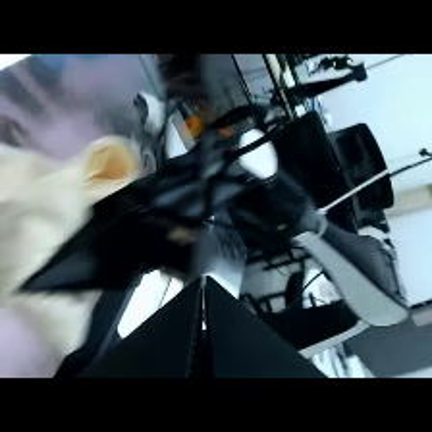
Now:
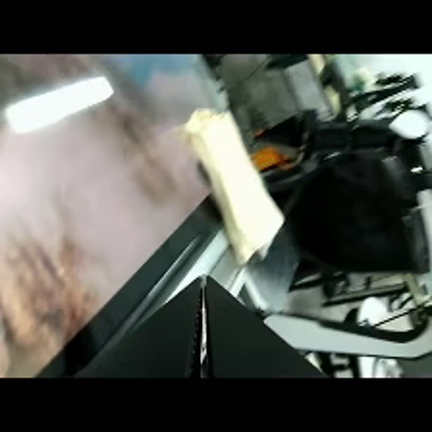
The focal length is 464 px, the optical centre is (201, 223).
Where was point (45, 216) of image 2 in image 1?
out of view
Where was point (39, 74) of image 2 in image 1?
out of view
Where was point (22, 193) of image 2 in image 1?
out of view
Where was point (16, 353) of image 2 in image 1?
out of view
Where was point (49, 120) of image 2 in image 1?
out of view
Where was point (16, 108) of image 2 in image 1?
out of view
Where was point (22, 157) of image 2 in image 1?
out of view
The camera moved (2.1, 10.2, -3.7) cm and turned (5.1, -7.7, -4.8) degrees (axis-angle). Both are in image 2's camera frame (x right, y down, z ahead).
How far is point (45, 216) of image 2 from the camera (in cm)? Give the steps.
Match in image 1: out of view, so can't triangulate
Depth by eye ≈ 57.4 cm
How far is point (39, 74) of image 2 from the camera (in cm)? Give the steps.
Match in image 1: out of view, so can't triangulate
Depth by eye ≈ 64.1 cm
